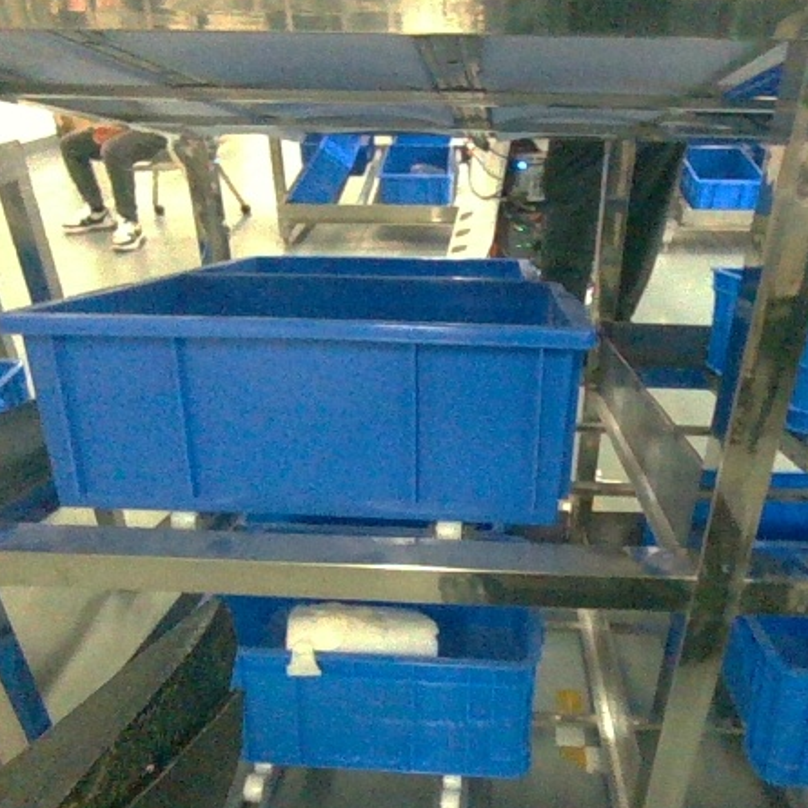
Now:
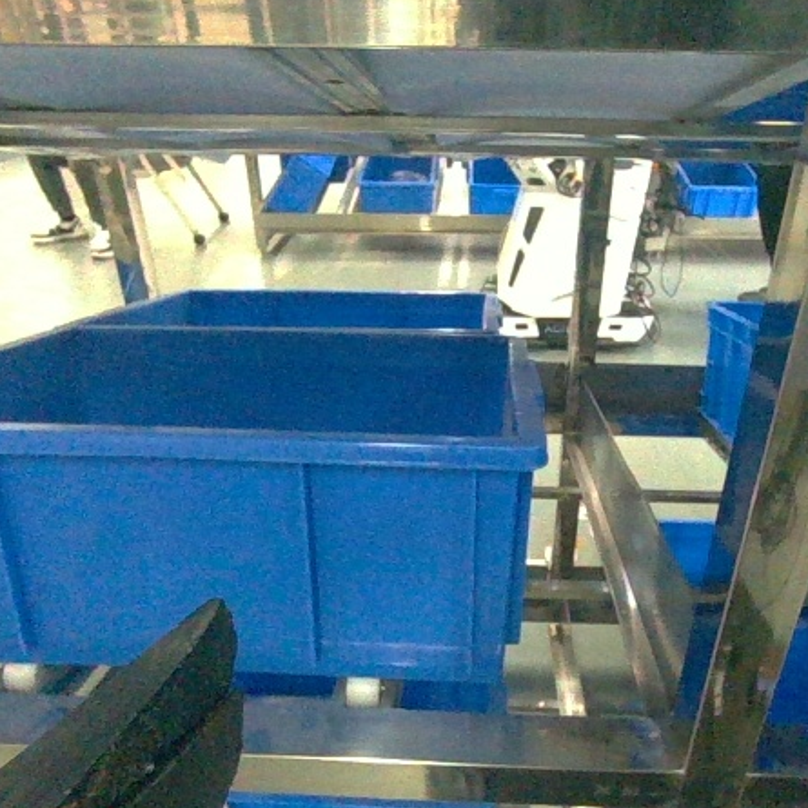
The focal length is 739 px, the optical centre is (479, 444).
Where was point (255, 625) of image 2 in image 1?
[369, 475]
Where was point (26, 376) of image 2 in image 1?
[153, 309]
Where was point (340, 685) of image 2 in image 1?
[432, 526]
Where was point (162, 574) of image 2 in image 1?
[301, 434]
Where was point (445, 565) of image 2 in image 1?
[517, 426]
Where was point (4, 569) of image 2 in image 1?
[183, 429]
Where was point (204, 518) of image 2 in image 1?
[337, 388]
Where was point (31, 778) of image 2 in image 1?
on the gripper
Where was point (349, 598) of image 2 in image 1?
[442, 453]
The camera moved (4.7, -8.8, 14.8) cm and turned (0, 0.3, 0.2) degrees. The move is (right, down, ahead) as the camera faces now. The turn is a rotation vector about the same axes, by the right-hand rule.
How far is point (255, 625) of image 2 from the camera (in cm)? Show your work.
Match in image 1: (369, 475)
Lens distortion: small
Without the rotation = (369, 475) rotated by (0, -0.3, -0.2) degrees = (365, 475)
Shift in y = 475 − 625 = -150 px
Pixels from centre = 475 − 444 = 31 px
Depth = (focal length × move down − pixels from centre × move ahead) ÷ shift = (739 × (-8.8) − 31 × 14.8) ÷ (-150) = (-6503.2 − 458.8) ÷ (-150) = -6962 ÷ (-150) = 46.4 cm
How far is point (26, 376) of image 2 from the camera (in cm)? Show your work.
Match in image 1: (153, 309)
Lens distortion: small
Without the rotation = (153, 309) rotated by (0, -0.3, -0.2) degrees = (148, 310)
Shift in x = 148 − 26 = 122 px
Pixels from centre = 148 − 479 = -331 px
Depth = (focal length × move right − pixels from centre × move ahead) ÷ shift = (739 × 4.7 − (-331) × 14.8) ÷ 122 = (3473.3 − (-4898.8)) ÷ 122 = 8372.1 ÷ 122 = 68.6 cm
